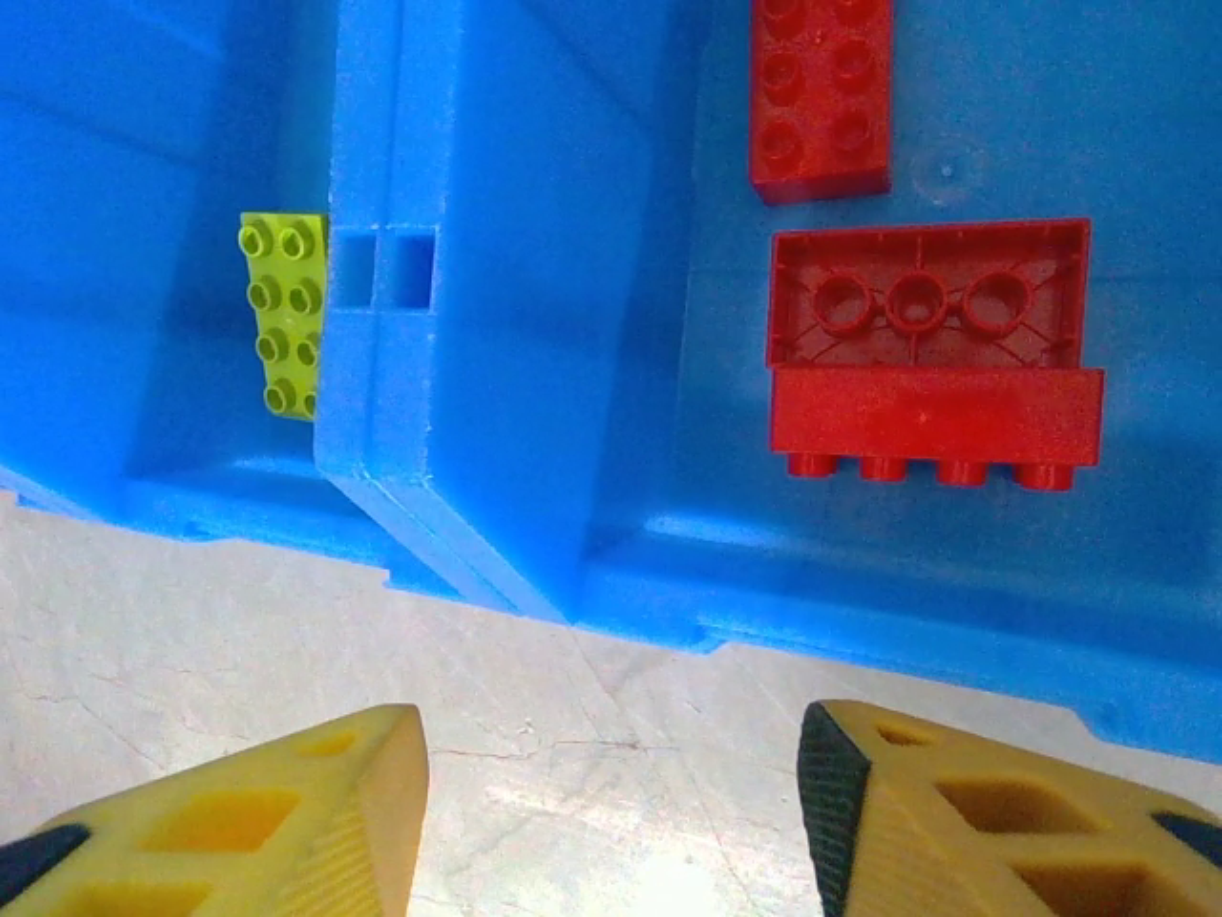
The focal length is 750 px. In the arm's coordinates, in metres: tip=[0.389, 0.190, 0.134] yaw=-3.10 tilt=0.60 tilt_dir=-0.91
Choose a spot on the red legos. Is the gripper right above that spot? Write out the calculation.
Red legos: pixel (930, 344)
Going straight down, the gripper lands at: (729, 639)
Error right in the picture: about 0.040 m
Error up in the picture: about 0.060 m
Picture right, in the arm's axes = (cos(yaw), sin(yaw)) = (cos(-3.10), sin(-3.10)) = (-0.999, -0.042)
Picture up, in the arm's axes = (-sin(yaw), cos(yaw)) = (0.042, -0.999)
Move = error right * picture right + error up * picture up = 0.040 * (-0.999, -0.042) + 0.060 * (0.042, -0.999) = (-0.037, -0.062) m
Target = tip + move = (0.389, 0.190) + (-0.037, -0.062) = (0.352, 0.128) m
Length of the move = sqrt((-0.037)^2 + (-0.062)^2) = 0.072 m
Lined up (within 0.02 m)? 0.072 >= 0.02, so no
